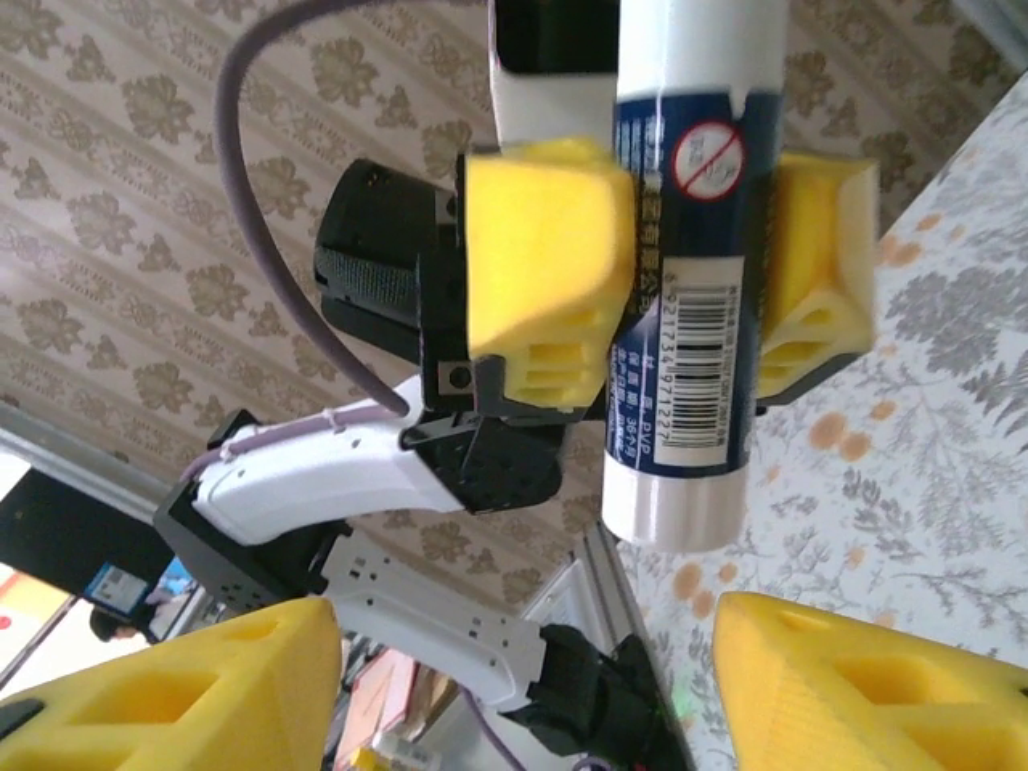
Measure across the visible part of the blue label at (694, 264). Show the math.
Physical span ≈ 5.5 cm
Edges: (688, 476), (699, 95)
Span in pixels = √((699 - 688)² + (476 - 95)²) = 381 px
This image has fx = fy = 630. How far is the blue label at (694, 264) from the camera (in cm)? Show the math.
Distance from the camera = focal length · physical span / span in pixels = 630 · 5.5 / 381 = 9.1 cm
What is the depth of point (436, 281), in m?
0.161
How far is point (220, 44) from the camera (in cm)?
63.0
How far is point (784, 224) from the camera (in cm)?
9.1
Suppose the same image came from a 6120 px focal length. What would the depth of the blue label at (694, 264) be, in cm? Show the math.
Distance from the camera = focal length · physical span / span in pixels = 6120 · 5.5 / 381 = 88.3 cm
